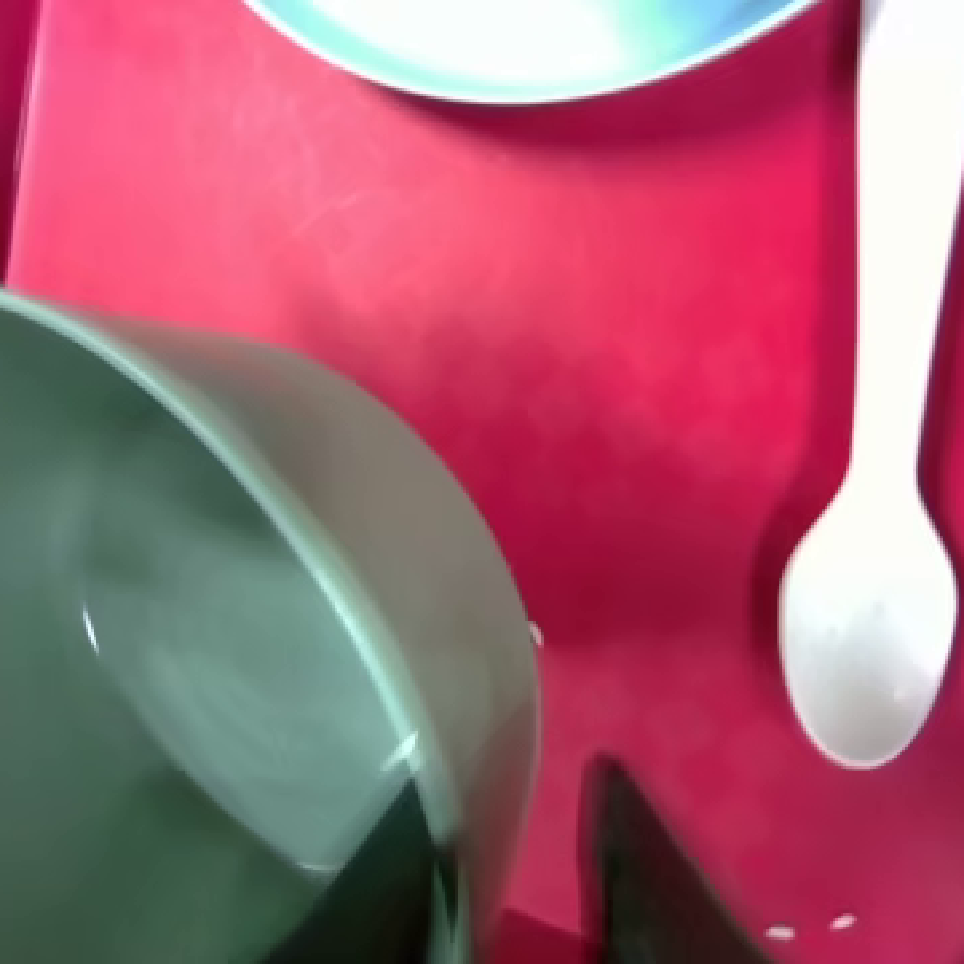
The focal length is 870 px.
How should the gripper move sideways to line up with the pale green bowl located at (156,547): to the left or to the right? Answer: left
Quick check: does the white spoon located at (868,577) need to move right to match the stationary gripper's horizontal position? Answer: no
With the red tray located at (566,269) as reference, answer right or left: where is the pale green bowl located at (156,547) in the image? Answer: left
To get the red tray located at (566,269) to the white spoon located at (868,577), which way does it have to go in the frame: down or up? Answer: down
